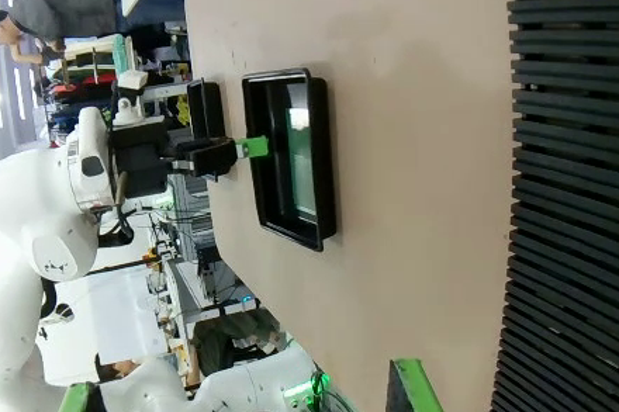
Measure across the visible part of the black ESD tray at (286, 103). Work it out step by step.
Actual size: about 20.3 cm
Edges: (283, 70), (299, 242)
Size in the image = sqrt((299 - 283)^2 + (242 - 70)^2) = 173 px
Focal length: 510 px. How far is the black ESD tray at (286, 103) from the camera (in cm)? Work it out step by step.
Depth = focal length * actual size / size in the image = 510 * 20.3 / 173 = 59.8 cm
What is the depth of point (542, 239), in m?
0.249
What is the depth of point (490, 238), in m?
0.316
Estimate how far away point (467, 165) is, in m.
0.321
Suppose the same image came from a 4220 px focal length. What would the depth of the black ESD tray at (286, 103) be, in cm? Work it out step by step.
Depth = focal length * actual size / size in the image = 4220 * 20.3 / 173 = 495.2 cm
